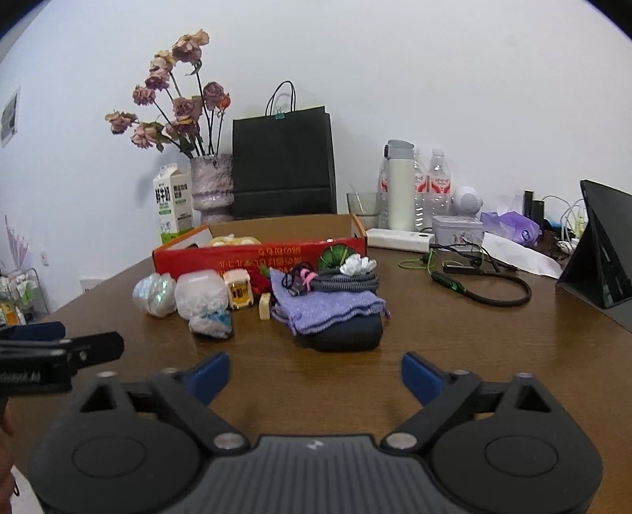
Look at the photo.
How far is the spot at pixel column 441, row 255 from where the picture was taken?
Approximately 53 cm.
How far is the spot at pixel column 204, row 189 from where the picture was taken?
Approximately 71 cm.
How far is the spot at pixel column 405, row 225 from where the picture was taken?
Approximately 64 cm.
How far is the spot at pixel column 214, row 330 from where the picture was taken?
Approximately 29 cm.
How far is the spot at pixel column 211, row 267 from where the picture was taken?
Approximately 41 cm.
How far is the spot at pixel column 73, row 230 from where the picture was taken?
Approximately 100 cm.
